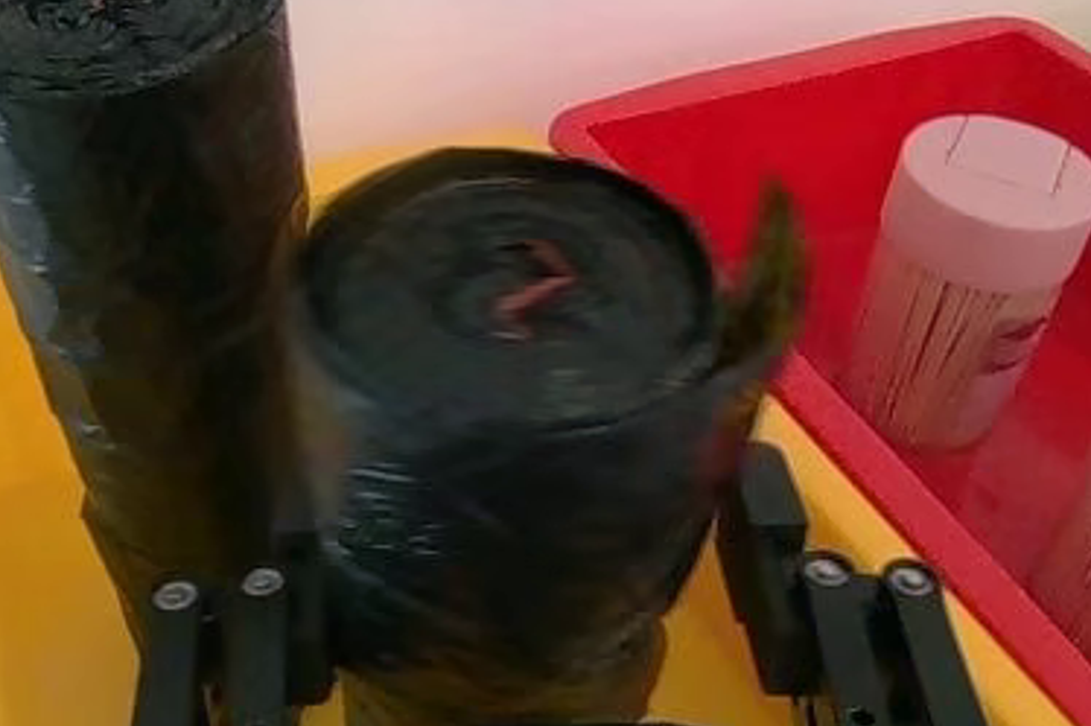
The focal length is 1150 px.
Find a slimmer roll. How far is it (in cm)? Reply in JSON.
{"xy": [112, 80], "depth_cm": 14.5}
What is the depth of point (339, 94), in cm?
33.8
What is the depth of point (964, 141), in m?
0.292
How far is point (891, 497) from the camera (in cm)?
22.0
